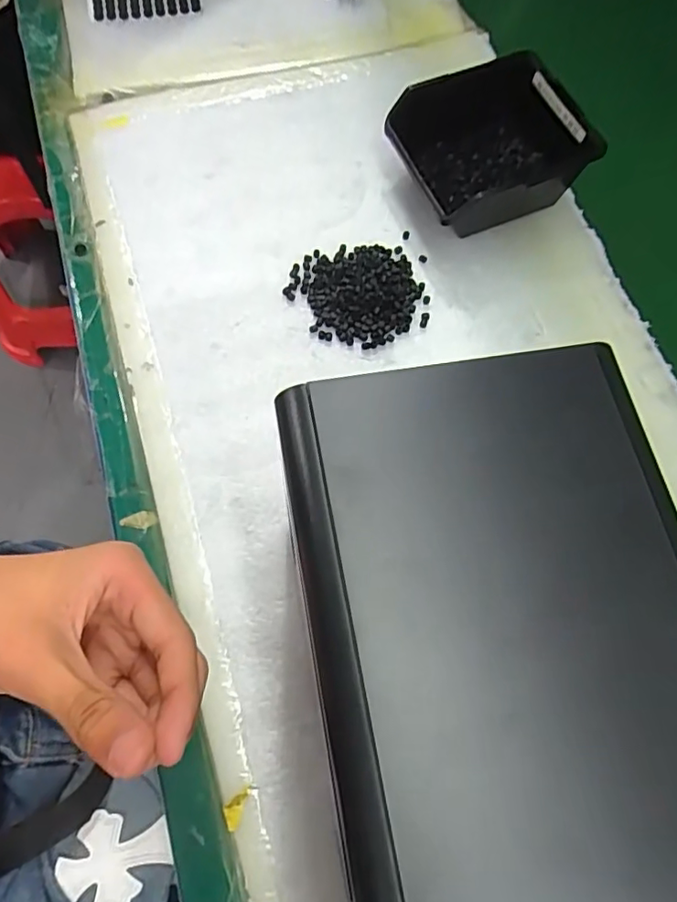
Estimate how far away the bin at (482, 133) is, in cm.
45.2
